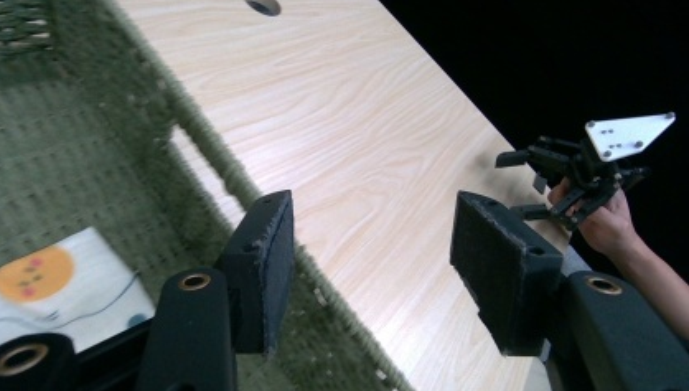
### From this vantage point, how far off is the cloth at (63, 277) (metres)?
0.197

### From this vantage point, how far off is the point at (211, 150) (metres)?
0.169

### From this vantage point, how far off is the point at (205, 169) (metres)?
0.296

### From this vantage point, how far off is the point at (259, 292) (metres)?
0.072

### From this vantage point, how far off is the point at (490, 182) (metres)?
0.506

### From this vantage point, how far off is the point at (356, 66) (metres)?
0.480

